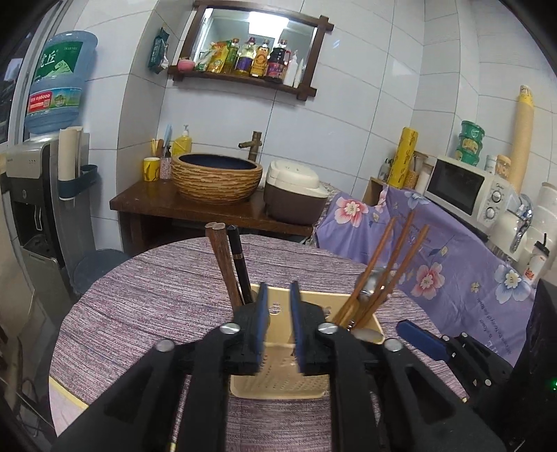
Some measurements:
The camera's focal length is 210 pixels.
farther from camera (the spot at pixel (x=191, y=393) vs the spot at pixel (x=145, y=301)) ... spot at pixel (x=145, y=301)
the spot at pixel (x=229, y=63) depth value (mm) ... 750
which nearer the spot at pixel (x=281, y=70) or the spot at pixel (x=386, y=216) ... spot at pixel (x=281, y=70)
